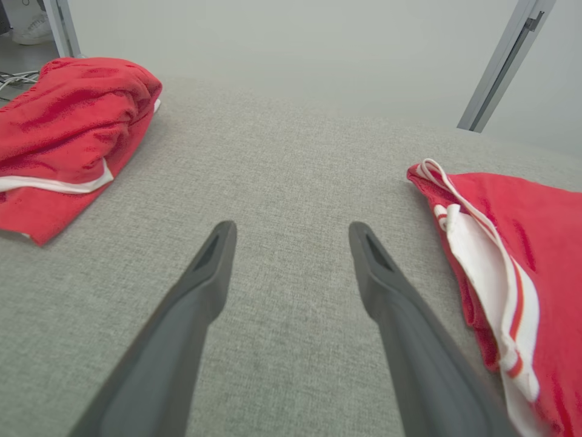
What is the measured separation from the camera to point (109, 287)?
0.161m

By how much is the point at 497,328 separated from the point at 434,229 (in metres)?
0.086

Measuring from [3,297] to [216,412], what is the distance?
0.418 feet

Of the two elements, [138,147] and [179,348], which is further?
[138,147]

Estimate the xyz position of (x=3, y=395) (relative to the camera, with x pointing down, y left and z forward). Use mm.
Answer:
(76, 124, 126)

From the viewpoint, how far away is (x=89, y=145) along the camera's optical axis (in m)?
0.193

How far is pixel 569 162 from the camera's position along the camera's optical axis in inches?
13.20

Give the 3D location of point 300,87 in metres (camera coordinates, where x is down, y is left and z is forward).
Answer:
(-0.302, -0.022, 0.675)

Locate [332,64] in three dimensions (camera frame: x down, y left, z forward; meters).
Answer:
(-0.334, -0.091, 0.629)

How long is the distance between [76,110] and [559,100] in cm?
81.8

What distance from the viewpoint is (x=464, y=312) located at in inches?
6.30

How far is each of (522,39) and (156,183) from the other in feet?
2.322

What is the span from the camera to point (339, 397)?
13.4 cm

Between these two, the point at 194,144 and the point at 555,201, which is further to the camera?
the point at 194,144

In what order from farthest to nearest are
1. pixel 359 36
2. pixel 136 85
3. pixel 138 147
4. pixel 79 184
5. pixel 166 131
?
pixel 359 36, pixel 166 131, pixel 138 147, pixel 136 85, pixel 79 184

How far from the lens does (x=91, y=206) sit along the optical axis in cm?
20.0

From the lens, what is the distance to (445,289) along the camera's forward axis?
174 mm

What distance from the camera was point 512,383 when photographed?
0.409ft

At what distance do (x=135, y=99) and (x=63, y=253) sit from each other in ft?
0.414

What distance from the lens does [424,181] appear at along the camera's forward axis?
22.3 centimetres

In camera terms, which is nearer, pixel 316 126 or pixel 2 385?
pixel 2 385

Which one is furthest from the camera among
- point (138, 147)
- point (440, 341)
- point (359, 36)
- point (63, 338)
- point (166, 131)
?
point (359, 36)

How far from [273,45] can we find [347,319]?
645mm
